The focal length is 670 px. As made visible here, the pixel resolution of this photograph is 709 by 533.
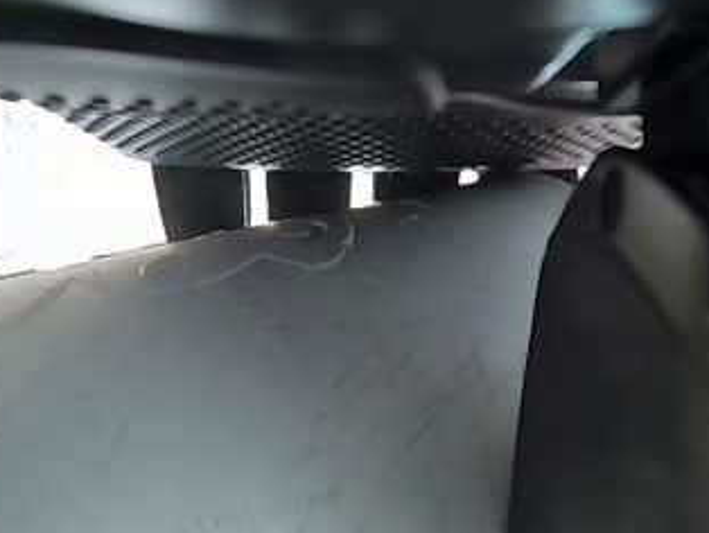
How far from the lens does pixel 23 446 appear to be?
0.241ft

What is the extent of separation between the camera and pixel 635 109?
0.218 ft

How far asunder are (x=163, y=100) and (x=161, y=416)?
3.5 centimetres

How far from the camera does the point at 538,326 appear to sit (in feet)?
0.236

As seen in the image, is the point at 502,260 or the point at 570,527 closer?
the point at 570,527

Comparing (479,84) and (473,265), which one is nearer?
(479,84)

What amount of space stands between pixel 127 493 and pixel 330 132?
47 millimetres

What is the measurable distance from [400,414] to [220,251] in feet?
0.102

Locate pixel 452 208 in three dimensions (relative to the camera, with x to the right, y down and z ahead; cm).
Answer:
(1.4, -0.8, 9.6)

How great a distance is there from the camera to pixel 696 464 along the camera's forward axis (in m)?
0.053

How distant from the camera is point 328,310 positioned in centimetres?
8.6

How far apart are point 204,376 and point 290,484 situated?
0.054 feet

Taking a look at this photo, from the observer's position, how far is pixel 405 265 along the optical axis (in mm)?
91

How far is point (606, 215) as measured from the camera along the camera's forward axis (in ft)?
0.201

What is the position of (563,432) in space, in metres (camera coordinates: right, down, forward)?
(0.021, 0.017, 0.067)

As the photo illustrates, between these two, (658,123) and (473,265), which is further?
(473,265)

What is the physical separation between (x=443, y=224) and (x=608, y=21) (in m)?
0.042

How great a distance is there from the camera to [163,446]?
3.01 inches

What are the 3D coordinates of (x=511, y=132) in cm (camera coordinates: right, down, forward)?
(1.8, -1.5, 7.9)

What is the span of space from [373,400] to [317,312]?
13 mm

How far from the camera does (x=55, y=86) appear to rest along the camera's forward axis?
0.217 ft
